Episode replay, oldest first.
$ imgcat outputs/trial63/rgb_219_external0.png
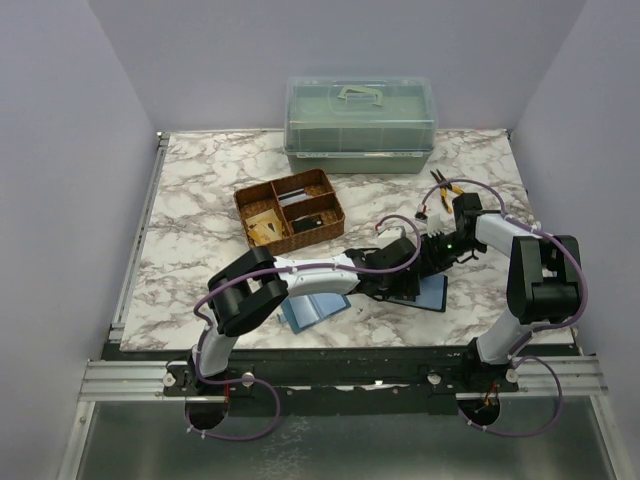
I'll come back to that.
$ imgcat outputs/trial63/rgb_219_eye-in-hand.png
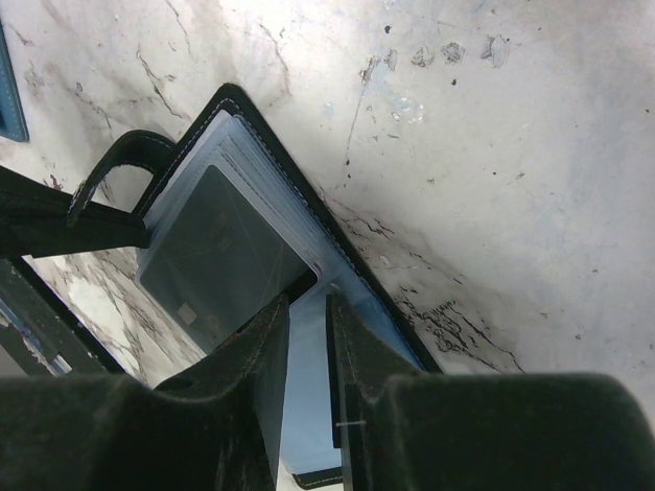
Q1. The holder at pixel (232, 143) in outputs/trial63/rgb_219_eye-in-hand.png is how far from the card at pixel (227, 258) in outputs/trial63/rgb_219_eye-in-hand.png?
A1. Around 1.7 in

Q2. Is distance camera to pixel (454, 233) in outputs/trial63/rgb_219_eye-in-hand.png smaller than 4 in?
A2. No

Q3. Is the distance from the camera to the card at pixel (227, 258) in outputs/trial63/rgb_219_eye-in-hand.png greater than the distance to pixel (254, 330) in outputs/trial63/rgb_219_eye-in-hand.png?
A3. Yes

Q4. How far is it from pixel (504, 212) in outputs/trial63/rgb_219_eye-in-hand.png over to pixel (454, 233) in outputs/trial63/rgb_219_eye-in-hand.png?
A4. Around 0.6 in

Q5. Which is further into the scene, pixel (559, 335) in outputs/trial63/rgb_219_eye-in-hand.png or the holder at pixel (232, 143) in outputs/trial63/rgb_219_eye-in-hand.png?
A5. The holder at pixel (232, 143) in outputs/trial63/rgb_219_eye-in-hand.png

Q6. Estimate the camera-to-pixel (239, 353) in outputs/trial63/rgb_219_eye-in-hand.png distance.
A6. Around 3.6 in

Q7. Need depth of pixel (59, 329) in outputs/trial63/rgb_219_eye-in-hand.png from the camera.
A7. Around 12.1 in

